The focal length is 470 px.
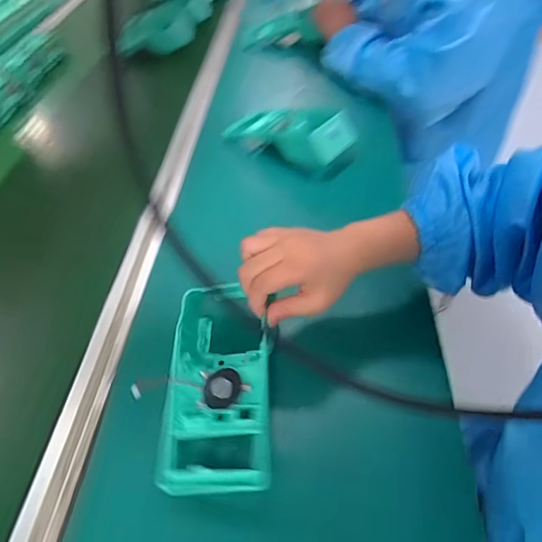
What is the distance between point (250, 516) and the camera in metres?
0.397

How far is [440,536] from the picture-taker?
1.294 feet

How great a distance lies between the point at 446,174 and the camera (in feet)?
1.304

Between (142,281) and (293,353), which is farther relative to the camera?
(142,281)

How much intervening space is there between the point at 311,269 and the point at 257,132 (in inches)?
14.37

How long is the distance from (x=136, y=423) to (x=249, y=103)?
560 mm

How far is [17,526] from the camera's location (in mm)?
347

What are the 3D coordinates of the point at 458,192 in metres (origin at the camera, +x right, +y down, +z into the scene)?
(0.156, -0.065, 0.388)

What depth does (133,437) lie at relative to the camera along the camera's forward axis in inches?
16.28

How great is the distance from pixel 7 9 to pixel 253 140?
0.806m

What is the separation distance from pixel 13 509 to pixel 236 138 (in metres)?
0.564

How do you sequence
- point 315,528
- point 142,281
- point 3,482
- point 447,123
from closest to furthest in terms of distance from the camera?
point 315,528 < point 142,281 < point 3,482 < point 447,123

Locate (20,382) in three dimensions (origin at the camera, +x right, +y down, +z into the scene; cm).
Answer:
(-34.3, 15.2, 63.8)

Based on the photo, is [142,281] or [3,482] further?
[3,482]

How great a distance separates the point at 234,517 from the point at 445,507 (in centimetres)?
18.3

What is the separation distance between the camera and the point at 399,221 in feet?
1.349

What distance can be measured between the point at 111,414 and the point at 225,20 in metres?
0.988

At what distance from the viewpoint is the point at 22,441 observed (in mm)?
611

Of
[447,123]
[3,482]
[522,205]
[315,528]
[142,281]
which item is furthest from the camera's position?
[447,123]

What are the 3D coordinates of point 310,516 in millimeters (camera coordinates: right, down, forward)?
(34, 213, 404)

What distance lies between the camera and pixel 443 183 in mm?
396

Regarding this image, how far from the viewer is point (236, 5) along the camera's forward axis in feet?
3.634

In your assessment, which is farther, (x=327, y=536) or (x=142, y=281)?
(x=142, y=281)
